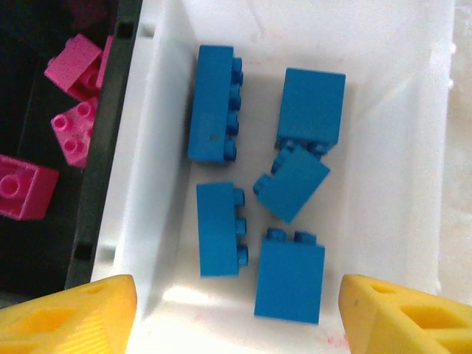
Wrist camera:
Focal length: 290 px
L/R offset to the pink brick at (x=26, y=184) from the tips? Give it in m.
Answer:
Left by 0.126 metres.
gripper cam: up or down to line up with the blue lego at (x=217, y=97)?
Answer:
Up.
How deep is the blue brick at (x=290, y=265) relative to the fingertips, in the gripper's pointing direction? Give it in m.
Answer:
0.042 metres.
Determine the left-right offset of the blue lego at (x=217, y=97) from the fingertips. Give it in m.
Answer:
Left by 0.010 metres.
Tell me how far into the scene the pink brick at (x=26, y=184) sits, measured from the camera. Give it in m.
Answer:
0.172 metres.
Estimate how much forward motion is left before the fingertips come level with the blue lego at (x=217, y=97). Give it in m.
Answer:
0.089 metres.
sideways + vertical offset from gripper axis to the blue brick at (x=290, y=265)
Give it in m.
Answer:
Right by 0.027 metres, down by 0.028 metres.
